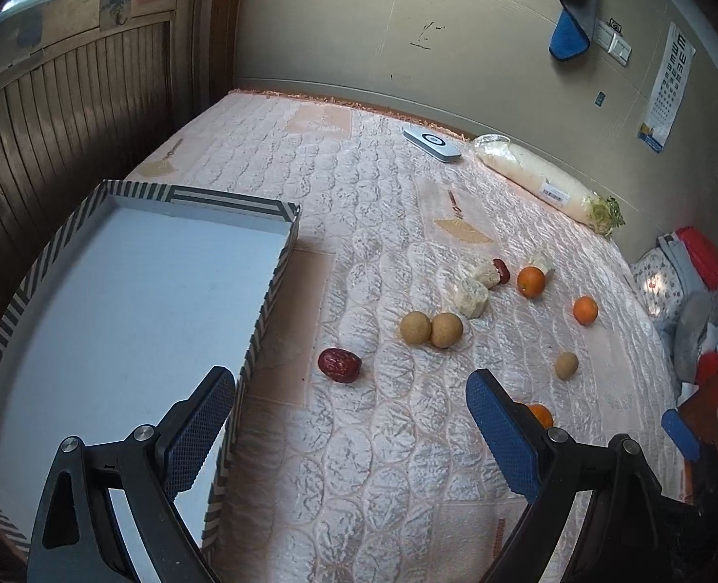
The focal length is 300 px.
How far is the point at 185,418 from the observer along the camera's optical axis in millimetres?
71

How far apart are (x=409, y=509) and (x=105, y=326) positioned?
25.1 centimetres

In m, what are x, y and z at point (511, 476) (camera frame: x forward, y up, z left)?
(0.067, -0.054, -0.045)

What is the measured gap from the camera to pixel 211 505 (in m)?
0.11

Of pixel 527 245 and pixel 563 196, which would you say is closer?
pixel 527 245

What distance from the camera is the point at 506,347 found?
24.0 cm

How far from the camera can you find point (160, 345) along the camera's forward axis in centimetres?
17.4

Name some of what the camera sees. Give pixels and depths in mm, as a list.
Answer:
- quilted bed (379, 462): 166 mm
- red date (339, 365): 184 mm
- striped tray (125, 287): 191 mm

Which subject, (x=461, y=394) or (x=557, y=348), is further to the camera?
(x=557, y=348)

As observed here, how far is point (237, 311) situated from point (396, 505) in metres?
0.17

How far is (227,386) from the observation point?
99 mm

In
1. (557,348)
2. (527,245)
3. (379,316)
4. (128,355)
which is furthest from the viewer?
(527,245)

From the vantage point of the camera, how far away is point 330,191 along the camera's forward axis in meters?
0.32

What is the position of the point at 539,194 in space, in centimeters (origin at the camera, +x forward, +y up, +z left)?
(43.9, 17.0, -31.7)

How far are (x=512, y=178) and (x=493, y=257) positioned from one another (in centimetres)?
23.8

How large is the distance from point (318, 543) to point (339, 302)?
17.3cm

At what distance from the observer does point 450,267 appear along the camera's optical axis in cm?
28.7

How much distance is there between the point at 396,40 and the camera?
529 millimetres
